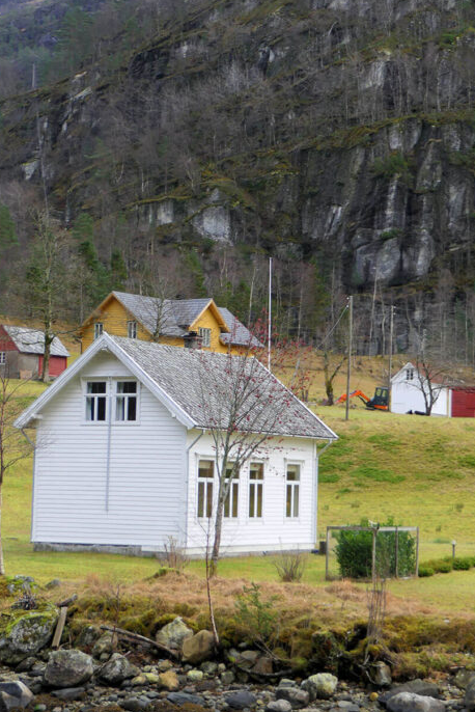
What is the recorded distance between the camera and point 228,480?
99.1 feet

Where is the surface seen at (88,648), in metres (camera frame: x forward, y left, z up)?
(21.42, 3.09, -6.08)

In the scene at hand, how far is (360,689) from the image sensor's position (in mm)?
19381

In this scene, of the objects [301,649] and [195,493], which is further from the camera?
[195,493]

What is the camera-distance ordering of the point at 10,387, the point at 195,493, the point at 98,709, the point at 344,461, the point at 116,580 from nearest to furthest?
the point at 98,709, the point at 116,580, the point at 195,493, the point at 344,461, the point at 10,387

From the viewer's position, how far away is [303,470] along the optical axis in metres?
36.4

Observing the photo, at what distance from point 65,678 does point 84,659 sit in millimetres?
497

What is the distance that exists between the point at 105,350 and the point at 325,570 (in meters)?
9.70

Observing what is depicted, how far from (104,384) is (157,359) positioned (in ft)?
6.46

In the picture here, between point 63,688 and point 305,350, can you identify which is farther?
point 305,350

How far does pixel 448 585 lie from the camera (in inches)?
997

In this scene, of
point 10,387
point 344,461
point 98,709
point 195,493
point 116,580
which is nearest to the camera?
point 98,709

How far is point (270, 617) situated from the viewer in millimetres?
20933

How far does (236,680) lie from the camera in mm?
20341

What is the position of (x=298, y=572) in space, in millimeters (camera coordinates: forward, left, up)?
(26323, -1569, -5586)

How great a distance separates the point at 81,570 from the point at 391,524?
8902 millimetres

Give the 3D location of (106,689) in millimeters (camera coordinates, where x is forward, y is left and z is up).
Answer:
(20310, 2586, -6589)

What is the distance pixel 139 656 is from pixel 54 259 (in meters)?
59.8

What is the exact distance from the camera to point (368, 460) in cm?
5624

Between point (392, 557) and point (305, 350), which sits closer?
point (392, 557)

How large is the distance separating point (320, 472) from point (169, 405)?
2587 centimetres

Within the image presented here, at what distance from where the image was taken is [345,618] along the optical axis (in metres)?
20.8

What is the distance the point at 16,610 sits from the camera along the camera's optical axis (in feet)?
74.4
